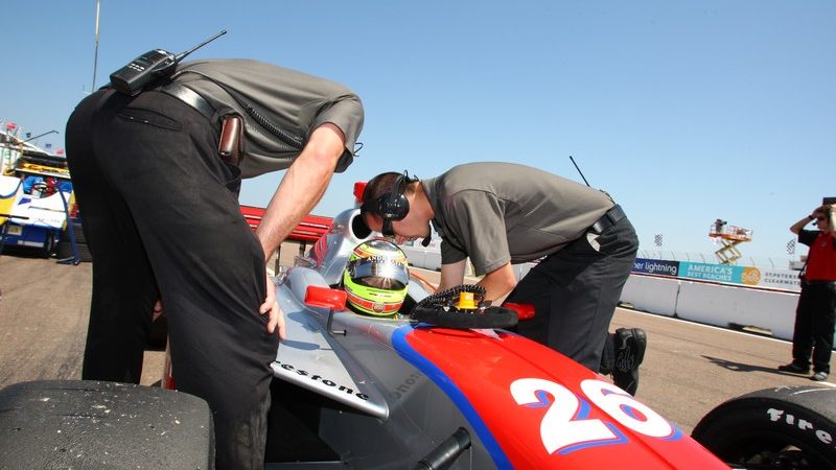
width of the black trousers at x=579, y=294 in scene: 0.4 metres
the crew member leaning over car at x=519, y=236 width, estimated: 0.5 metres
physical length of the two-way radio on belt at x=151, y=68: 0.3 metres
